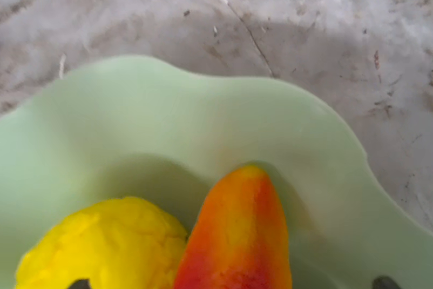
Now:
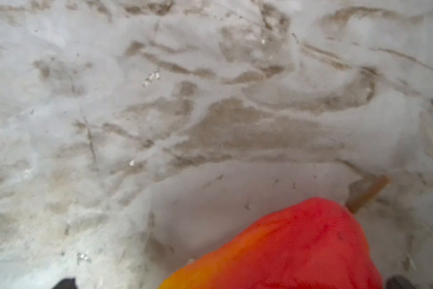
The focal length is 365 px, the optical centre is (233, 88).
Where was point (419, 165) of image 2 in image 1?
out of view
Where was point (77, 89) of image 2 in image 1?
out of view
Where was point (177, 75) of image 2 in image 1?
out of view
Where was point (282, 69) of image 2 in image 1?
out of view
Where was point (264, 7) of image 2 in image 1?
out of view
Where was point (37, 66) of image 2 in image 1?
out of view
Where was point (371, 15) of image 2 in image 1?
out of view
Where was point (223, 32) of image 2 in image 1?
out of view
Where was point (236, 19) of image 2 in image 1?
out of view
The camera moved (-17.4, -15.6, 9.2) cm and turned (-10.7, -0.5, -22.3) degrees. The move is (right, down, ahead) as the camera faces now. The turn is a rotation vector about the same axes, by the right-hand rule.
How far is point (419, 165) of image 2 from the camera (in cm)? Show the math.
In image 1: out of view, so can't triangulate
Estimated depth ≈ 11.7 cm
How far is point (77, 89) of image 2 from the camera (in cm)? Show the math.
In image 1: out of view, so can't triangulate
Estimated depth ≈ 12.6 cm
